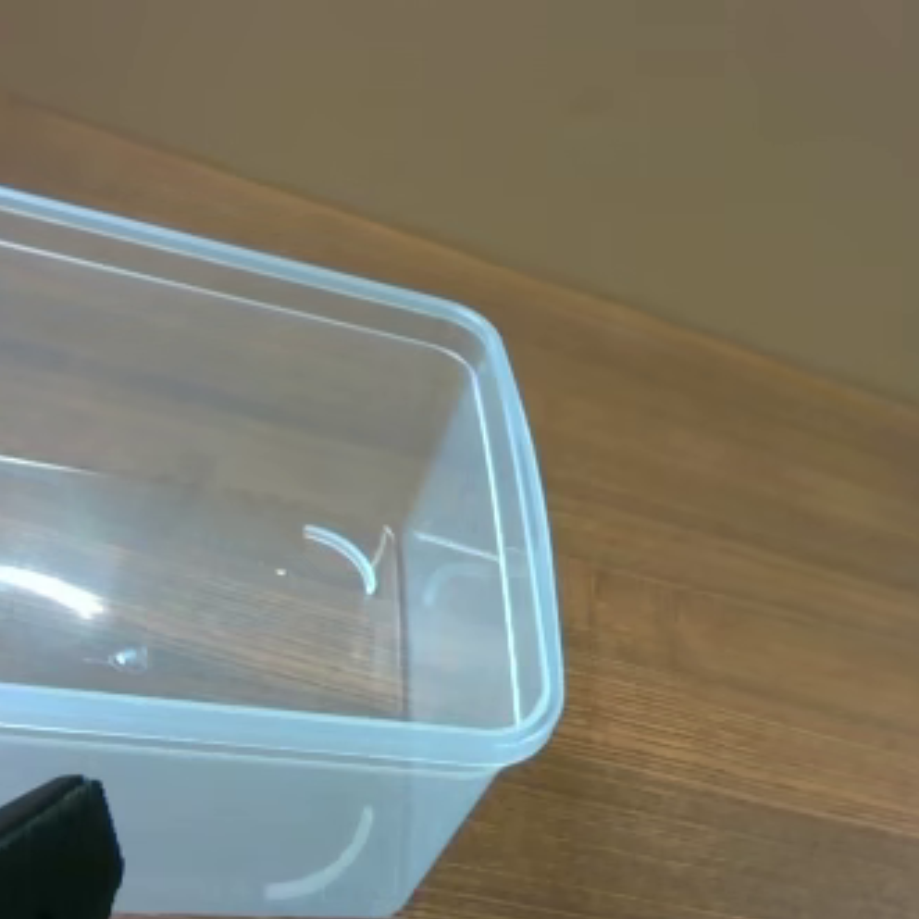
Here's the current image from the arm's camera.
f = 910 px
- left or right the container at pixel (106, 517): Left
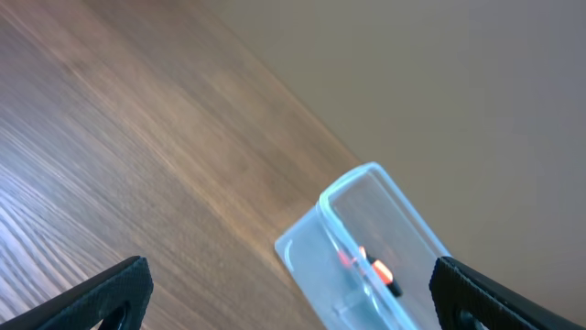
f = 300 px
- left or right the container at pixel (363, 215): Right
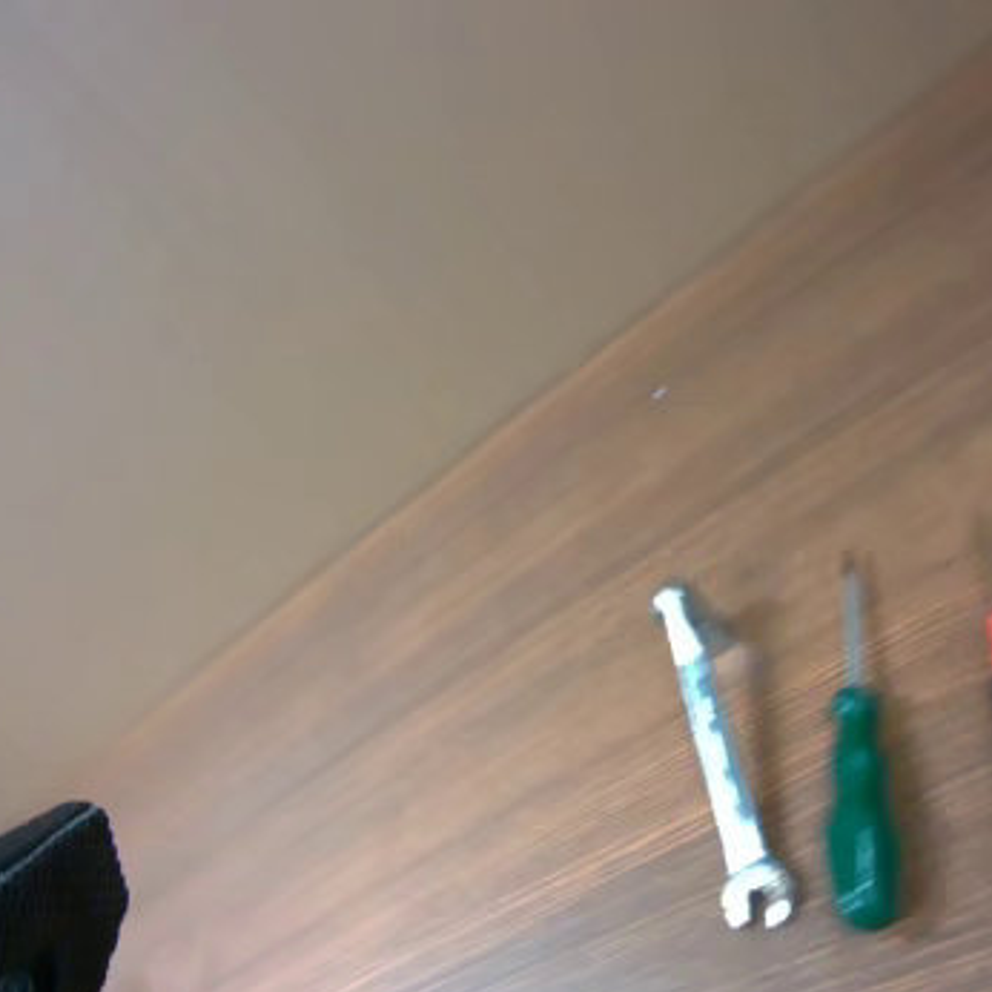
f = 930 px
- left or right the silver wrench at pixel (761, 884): Right
